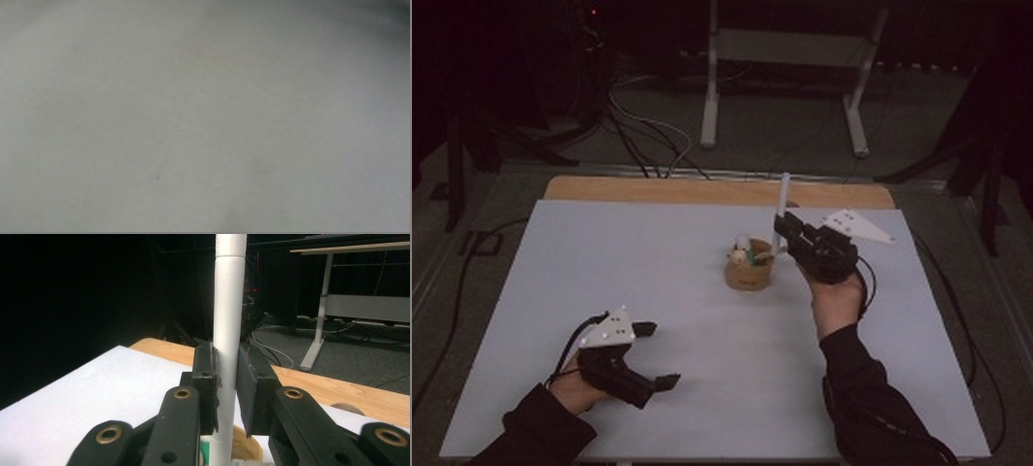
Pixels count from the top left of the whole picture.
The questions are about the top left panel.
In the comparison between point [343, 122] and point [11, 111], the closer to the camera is point [11, 111].
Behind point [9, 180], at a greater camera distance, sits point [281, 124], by 5.9 cm.
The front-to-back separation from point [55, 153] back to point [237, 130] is 3.5 cm.
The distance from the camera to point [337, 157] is 22.3 cm.
